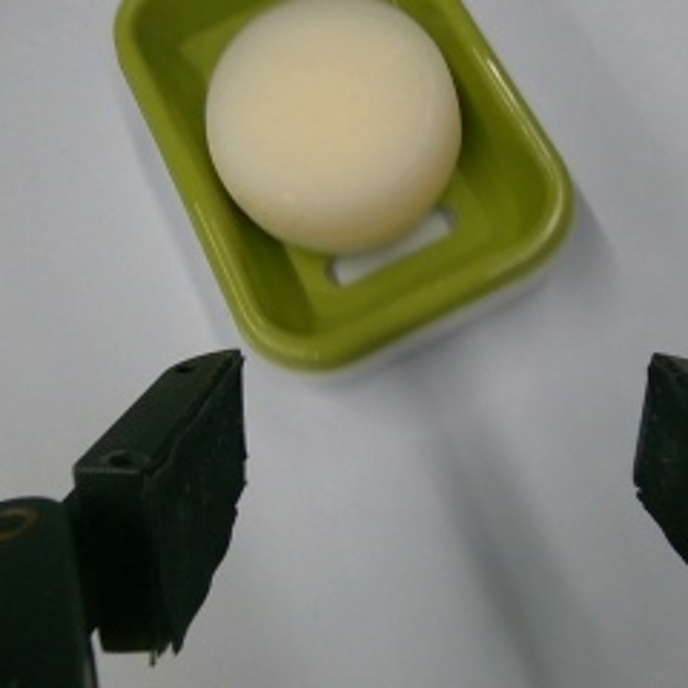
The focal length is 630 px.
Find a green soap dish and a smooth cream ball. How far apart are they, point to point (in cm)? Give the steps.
Green soap dish: pixel (425, 293), depth ≈ 15.4 cm
Smooth cream ball: pixel (333, 96), depth ≈ 15.6 cm
Difference across the image ≈ 5.5 cm
Depth difference = 15.6 - 15.4 = 0.2 cm
Straight-line distance = √(difference across the image² + depth difference²) = √(5.5² + 0.2²) = 5.5 cm
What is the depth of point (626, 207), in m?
0.194
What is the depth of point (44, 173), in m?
0.214
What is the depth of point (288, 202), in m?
0.155
